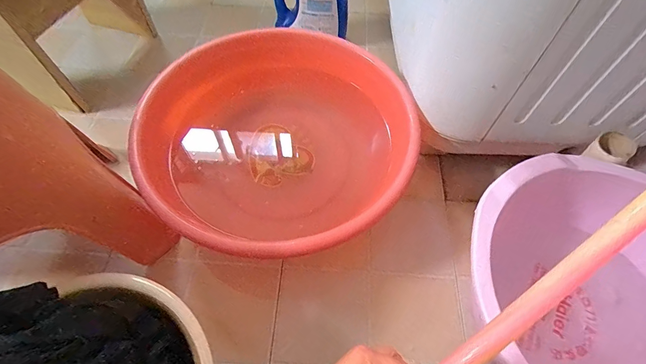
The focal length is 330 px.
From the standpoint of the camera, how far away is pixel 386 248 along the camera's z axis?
59.1 cm

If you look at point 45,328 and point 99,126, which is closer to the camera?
point 45,328

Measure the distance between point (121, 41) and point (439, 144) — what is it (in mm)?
804

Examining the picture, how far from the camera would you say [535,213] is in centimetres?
48.2

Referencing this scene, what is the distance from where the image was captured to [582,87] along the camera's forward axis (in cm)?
46.1

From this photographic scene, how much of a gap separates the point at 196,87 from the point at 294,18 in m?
0.345

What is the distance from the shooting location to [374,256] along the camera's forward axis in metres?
0.581

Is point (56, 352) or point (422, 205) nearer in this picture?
point (56, 352)

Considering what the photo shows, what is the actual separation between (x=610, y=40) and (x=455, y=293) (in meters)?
0.405

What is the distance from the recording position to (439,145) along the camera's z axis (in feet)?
2.013

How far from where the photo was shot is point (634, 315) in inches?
20.16

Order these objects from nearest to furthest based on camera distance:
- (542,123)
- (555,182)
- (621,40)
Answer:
(621,40)
(555,182)
(542,123)

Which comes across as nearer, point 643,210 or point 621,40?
point 643,210

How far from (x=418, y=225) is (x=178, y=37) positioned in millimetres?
1000

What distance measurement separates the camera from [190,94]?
631 millimetres

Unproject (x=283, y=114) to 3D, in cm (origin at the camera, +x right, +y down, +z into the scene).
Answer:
(-8.6, -14.7, 71.5)

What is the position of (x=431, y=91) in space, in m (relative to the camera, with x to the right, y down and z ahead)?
(0.183, -0.153, 0.550)

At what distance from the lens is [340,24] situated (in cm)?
81.7

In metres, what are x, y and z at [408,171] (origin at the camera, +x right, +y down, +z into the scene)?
(0.128, -0.015, 0.492)

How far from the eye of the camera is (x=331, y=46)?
0.664 metres

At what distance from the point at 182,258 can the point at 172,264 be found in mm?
20

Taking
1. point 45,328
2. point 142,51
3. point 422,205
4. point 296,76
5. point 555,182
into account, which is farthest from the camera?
point 142,51

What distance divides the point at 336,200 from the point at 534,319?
0.364m
